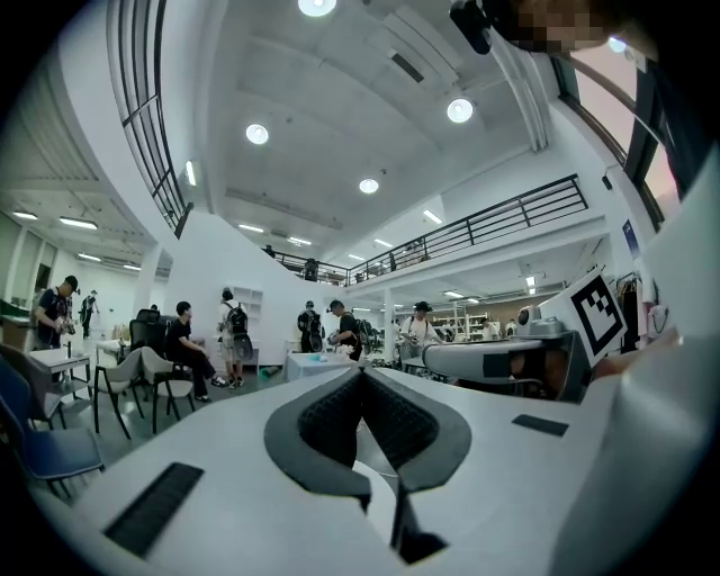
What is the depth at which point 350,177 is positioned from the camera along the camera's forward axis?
5.342m

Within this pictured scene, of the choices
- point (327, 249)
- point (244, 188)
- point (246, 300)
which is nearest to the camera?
point (246, 300)

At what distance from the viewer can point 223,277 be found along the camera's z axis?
3498mm

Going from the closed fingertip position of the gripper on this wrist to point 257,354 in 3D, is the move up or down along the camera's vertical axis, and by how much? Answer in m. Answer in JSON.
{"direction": "down", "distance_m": 1.608}

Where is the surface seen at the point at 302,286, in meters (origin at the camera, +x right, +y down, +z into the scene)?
(-1.691, 0.076, 4.932)

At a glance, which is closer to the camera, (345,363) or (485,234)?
(345,363)

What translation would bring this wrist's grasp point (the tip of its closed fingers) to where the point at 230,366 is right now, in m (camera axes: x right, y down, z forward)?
(-2.458, 1.524, 2.487)

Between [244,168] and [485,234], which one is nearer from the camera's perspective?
[485,234]

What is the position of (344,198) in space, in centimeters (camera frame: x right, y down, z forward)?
(-55.3, -343.1, 639.1)

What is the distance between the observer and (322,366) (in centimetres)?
181.7

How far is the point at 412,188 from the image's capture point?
5396mm

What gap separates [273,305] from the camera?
4.216 meters

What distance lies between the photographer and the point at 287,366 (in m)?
2.134

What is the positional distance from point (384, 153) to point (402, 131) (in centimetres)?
87.6

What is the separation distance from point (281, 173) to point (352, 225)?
412.9cm

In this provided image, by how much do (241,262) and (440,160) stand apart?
21.233 ft

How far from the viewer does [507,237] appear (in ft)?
8.925

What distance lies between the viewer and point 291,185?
5.652 m

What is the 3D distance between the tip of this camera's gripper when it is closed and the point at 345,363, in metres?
2.119

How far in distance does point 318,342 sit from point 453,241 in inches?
173.54

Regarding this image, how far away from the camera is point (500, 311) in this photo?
6833 millimetres

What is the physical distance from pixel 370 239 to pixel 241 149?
6808 millimetres

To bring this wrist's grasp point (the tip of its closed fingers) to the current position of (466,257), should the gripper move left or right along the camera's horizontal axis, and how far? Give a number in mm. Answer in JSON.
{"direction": "right", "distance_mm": 2503}

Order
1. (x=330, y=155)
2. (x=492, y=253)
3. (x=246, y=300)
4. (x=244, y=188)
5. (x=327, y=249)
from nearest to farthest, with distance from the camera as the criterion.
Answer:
(x=492, y=253)
(x=246, y=300)
(x=330, y=155)
(x=244, y=188)
(x=327, y=249)

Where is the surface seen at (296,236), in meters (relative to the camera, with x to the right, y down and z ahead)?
(-3.576, -2.710, 9.271)

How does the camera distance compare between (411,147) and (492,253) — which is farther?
(411,147)

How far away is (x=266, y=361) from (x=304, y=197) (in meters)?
6.084
